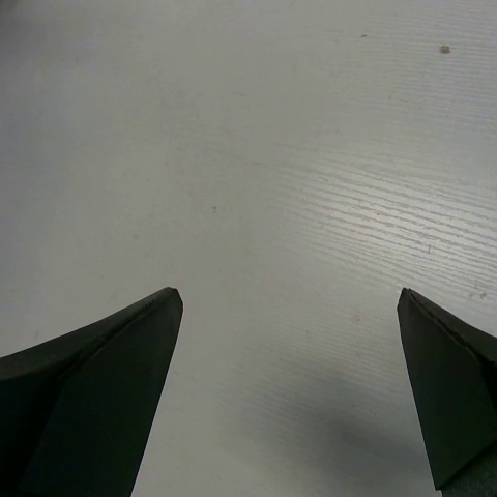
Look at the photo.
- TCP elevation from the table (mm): 112
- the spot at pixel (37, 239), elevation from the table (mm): 0
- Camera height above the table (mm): 253
